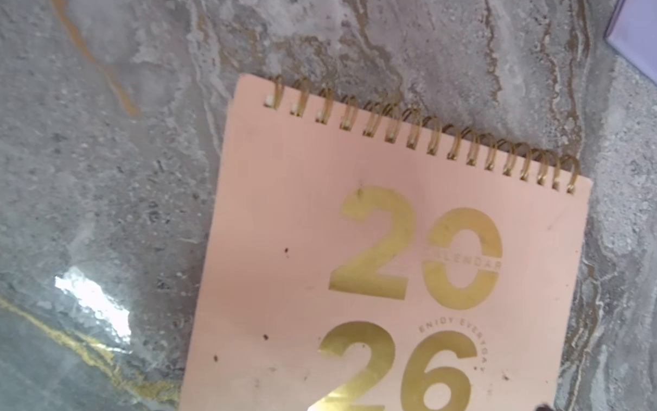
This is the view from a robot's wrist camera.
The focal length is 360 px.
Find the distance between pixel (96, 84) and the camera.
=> 0.119 m
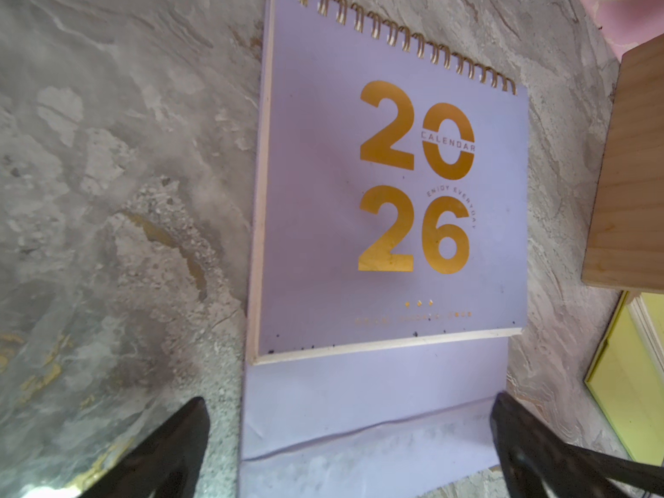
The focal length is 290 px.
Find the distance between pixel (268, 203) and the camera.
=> 0.107 m
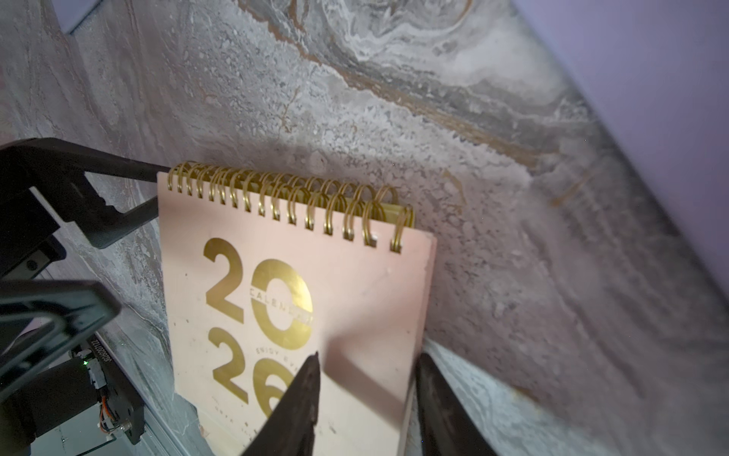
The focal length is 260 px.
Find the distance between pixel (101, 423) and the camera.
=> 0.337 m
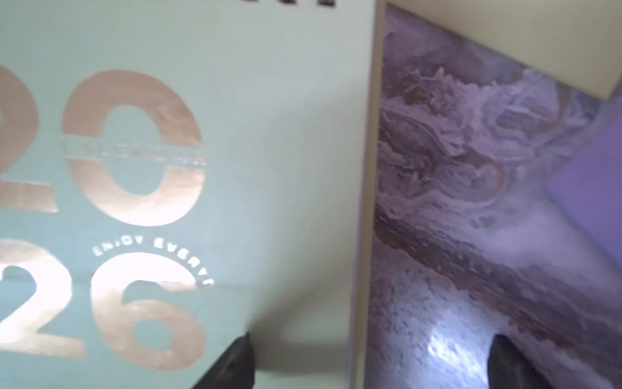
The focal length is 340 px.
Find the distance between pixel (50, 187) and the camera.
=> 0.097 m
